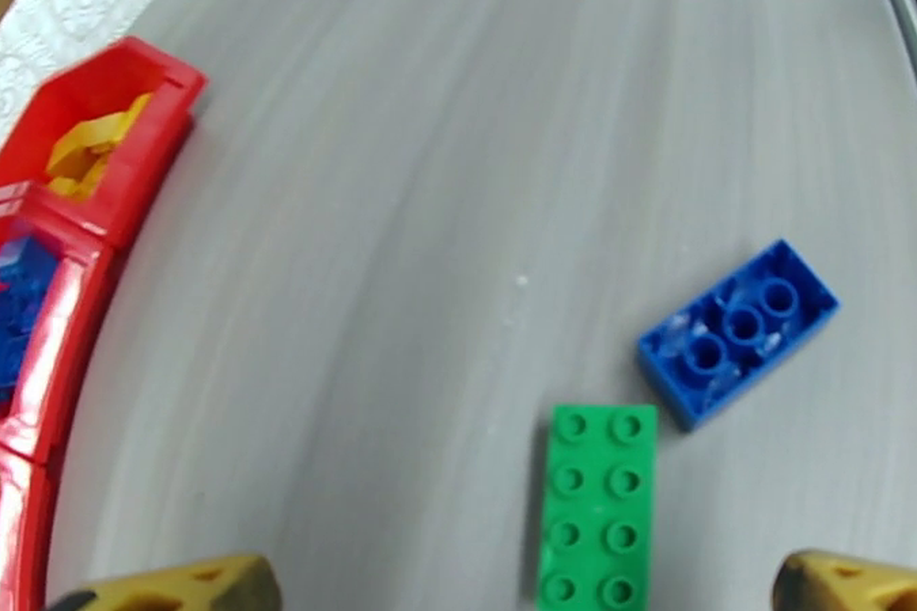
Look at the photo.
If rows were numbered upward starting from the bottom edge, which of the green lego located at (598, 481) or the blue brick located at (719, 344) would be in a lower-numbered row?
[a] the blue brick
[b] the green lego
b
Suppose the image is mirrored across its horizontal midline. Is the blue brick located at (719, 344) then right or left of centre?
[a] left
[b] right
b
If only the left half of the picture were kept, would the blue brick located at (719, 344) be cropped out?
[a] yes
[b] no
a
